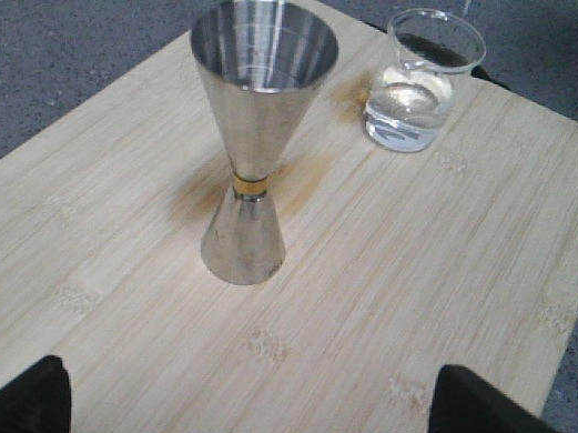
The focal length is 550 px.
how do i move the hand so it points straight at the jigger, left/right and up/down
a. right: 0.2 in, up: 2.6 in
b. right: 0.2 in, down: 2.6 in
a.
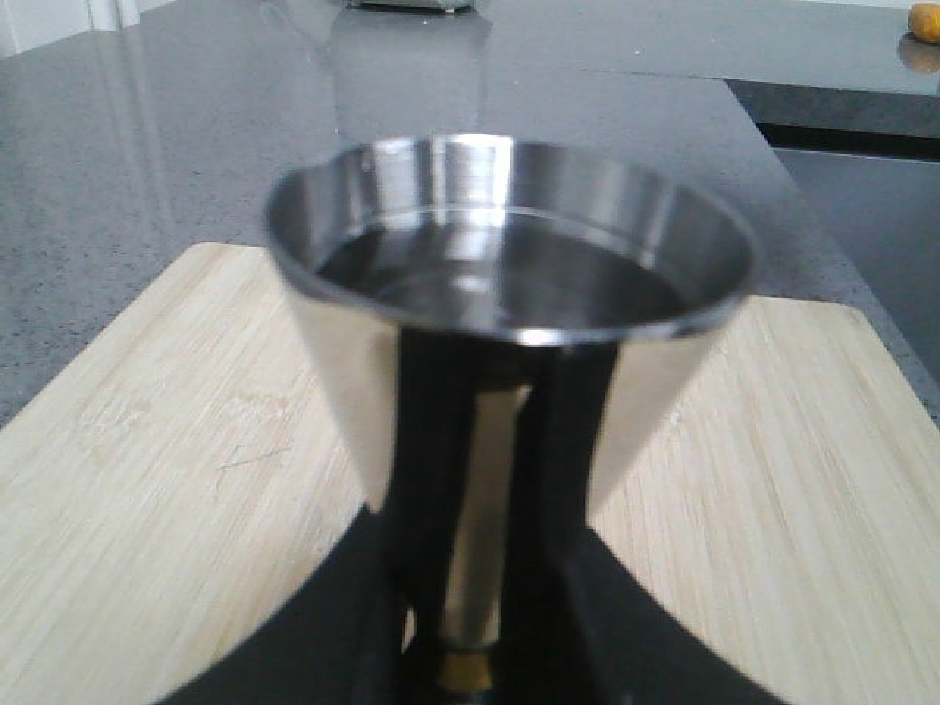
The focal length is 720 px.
how do i move the hand so it points straight at the jigger, left/right and up/down
a. right: 0.2 in, up: 1.7 in
b. right: 0.2 in, down: 1.7 in
a.
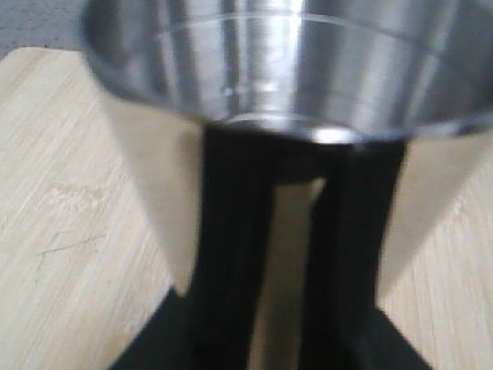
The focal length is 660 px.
how do i move the hand so it points straight at the jigger, left/right and up/down
a. right: 0.2 in, up: 1.6 in
b. right: 0.2 in, down: 1.6 in
a.
